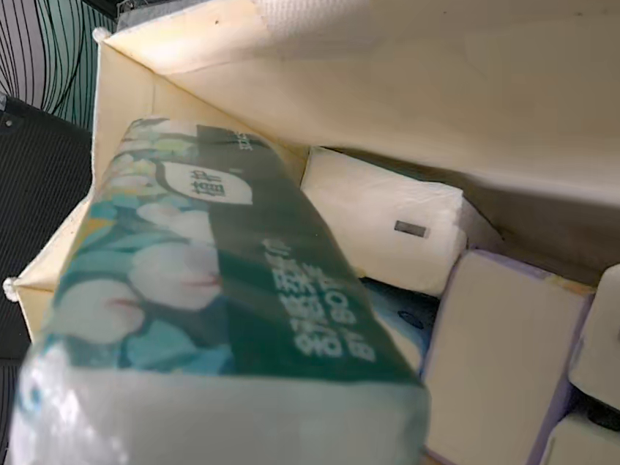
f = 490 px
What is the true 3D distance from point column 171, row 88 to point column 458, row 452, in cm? Roughly 22 cm.
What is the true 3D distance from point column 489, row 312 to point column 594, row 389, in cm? Roughly 5 cm.
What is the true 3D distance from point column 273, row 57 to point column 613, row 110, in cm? Roughly 11 cm.
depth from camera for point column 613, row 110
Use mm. It's about 177 mm away.
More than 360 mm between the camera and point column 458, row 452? No
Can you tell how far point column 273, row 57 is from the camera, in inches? Around 7 in.
